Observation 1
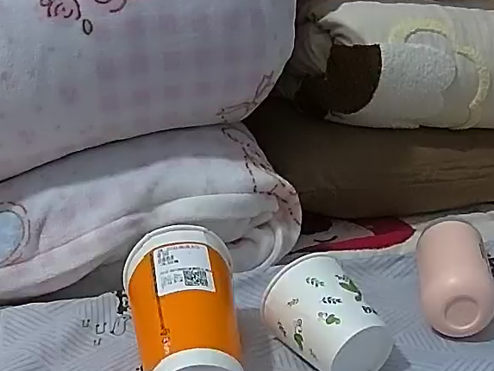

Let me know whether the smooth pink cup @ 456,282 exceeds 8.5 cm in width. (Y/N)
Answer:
N
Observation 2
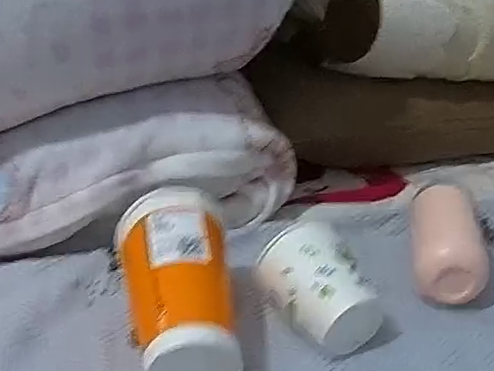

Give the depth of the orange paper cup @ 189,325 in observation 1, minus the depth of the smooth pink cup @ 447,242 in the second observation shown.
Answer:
-10.0 cm
